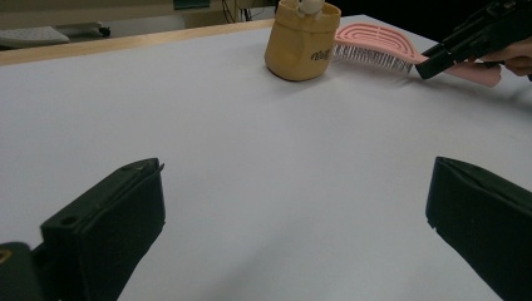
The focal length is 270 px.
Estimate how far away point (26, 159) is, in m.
0.190
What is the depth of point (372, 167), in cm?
23.2
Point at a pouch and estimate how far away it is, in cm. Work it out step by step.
Position in the image: (301, 40)
Opposite edges: (271, 30), (332, 48)
Span in the image = sqrt((332 - 271)^2 + (48 - 30)^2) = 64 px
Physical span: about 7.6 cm
Depth = focal length * physical span / span in the image = 270 * 7.6 / 64 = 32.1 cm
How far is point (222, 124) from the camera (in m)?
0.251
